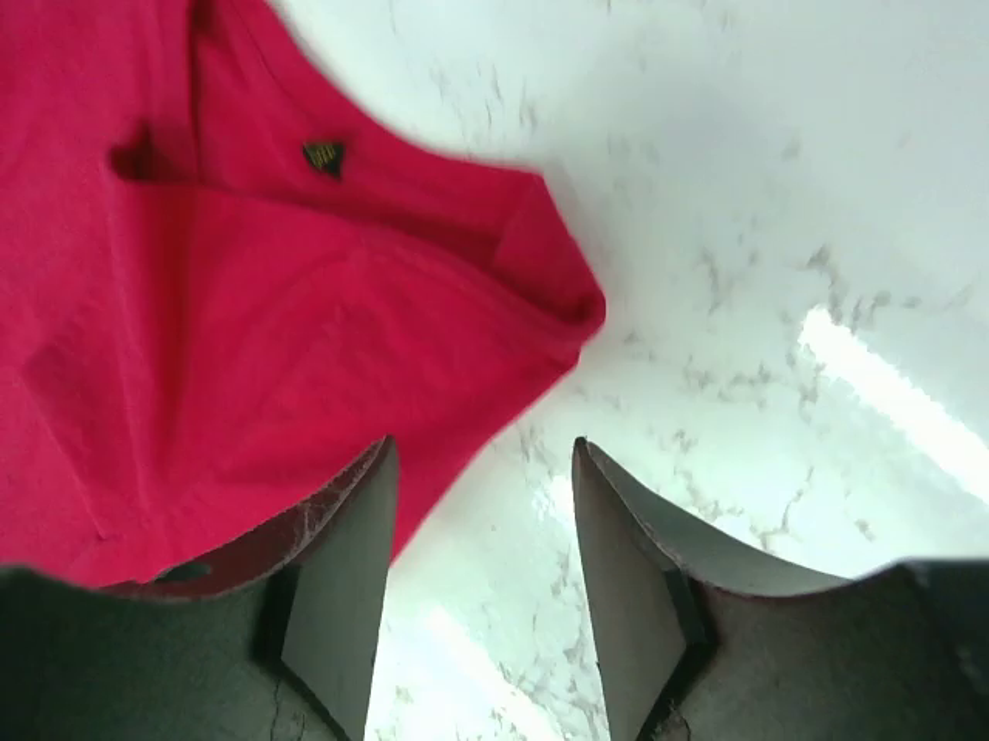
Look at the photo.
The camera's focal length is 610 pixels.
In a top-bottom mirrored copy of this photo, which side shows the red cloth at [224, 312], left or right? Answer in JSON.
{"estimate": "left"}

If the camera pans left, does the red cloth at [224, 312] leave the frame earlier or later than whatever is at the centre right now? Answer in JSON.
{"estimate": "later"}

